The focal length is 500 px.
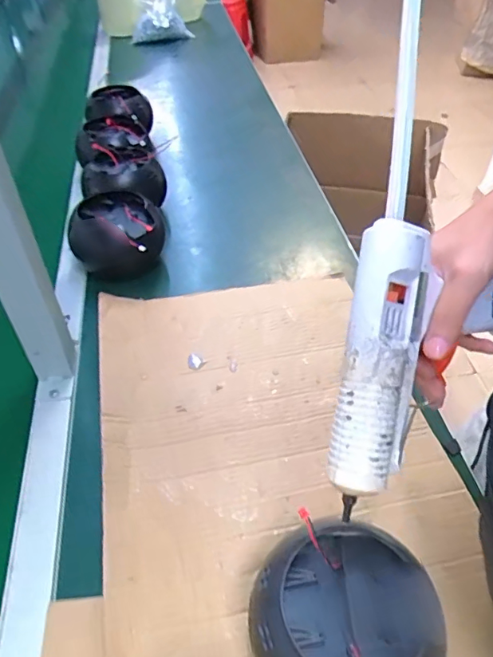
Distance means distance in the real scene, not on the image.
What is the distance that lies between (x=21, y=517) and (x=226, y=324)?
12.16 inches

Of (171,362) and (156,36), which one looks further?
(156,36)

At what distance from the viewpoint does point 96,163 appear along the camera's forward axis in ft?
2.51

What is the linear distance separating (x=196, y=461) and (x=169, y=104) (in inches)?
34.48

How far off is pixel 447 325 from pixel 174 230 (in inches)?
21.70

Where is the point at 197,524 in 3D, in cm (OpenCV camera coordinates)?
(-4.4, 17.5, 44.4)

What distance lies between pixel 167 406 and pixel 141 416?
0.03 meters

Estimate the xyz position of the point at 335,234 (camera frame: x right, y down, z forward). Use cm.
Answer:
(13.7, -14.4, 76.3)

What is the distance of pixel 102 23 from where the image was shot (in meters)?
1.58

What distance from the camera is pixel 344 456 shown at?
1.008 ft

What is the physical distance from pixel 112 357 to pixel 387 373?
359 millimetres

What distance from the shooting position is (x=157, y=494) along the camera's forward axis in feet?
1.53

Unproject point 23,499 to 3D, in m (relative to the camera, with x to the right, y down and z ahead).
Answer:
(-0.211, 0.162, 0.470)

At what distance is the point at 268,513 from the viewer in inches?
17.92

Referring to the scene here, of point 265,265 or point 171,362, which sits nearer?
point 171,362

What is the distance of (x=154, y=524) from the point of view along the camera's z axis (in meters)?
0.44

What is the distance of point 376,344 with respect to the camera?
0.989 ft

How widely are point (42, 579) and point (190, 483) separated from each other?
0.478 ft

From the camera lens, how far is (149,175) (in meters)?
0.76

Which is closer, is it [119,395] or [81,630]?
[81,630]

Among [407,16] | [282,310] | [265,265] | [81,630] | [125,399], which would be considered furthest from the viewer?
[265,265]

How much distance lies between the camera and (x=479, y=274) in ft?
1.05

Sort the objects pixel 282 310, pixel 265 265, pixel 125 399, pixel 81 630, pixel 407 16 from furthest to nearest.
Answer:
pixel 265 265 → pixel 282 310 → pixel 125 399 → pixel 81 630 → pixel 407 16
